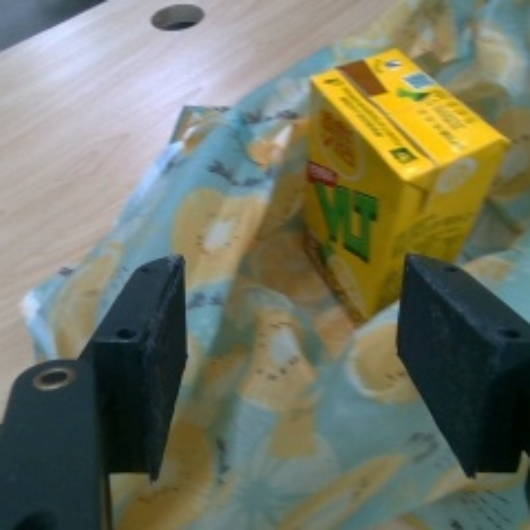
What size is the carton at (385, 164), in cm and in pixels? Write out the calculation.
True size ≈ 9.3 cm
Edge pixels: (321, 73), (452, 259)
Size in the image = √((452 − 321)² + (259 − 73)²) = 228 px
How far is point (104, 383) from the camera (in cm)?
7.2
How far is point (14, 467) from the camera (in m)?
0.05
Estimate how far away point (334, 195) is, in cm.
19.7
